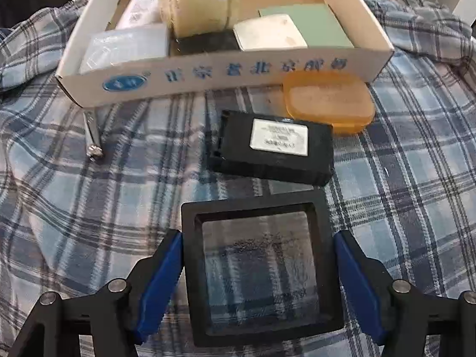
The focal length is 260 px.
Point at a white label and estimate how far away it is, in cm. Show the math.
Location: (280, 137)
Edges: (251, 133), (308, 140)
Apparent span = √((308 − 251)² + (140 − 133)²) = 57 px
Real span ≈ 3.2 cm
Depth = focal length × real span ÷ apparent span = 260 × 3.2 ÷ 57 = 14.6 cm
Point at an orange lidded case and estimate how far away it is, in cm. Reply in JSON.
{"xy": [327, 100], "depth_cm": 16.0}
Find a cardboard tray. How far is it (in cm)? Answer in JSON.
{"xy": [216, 74], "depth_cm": 16.2}
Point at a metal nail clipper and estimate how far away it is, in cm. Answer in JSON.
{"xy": [91, 133], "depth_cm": 15.2}
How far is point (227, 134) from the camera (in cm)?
14.3
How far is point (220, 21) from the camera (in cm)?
16.2
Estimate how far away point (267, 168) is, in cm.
14.0
